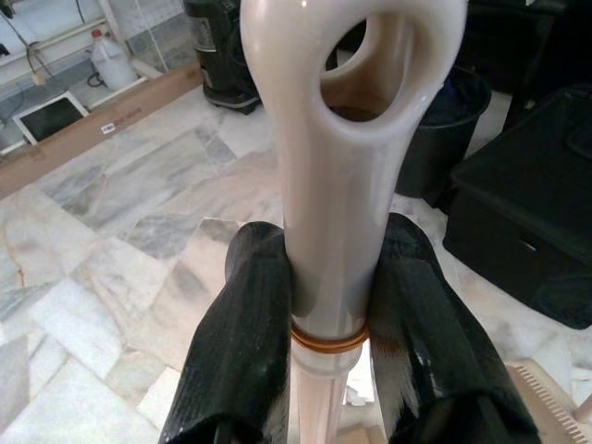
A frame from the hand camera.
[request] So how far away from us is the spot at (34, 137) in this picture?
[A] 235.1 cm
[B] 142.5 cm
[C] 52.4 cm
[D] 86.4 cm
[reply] [B]
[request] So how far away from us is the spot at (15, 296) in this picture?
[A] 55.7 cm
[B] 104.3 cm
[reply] [B]
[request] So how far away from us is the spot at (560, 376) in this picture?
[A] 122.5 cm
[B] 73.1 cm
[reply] [B]
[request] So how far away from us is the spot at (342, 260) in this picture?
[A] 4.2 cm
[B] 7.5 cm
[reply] [B]
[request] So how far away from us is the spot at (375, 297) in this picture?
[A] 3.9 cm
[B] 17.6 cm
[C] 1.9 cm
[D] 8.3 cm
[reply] [D]
